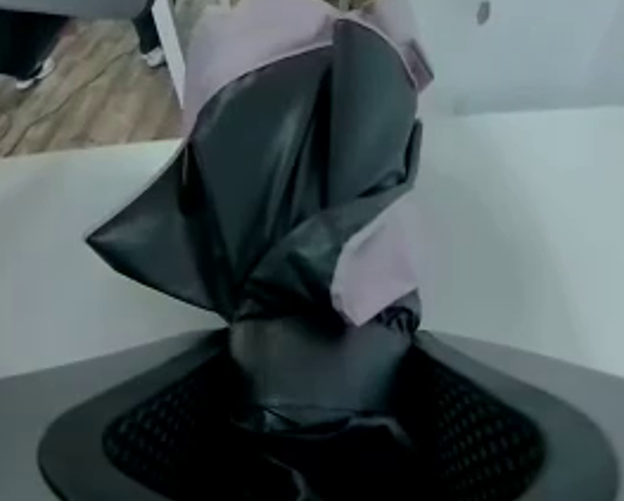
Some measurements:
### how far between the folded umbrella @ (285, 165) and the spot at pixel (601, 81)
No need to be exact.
500 mm

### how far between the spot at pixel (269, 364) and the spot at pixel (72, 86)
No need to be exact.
2315 mm

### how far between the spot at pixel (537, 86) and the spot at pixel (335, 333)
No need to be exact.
492 mm

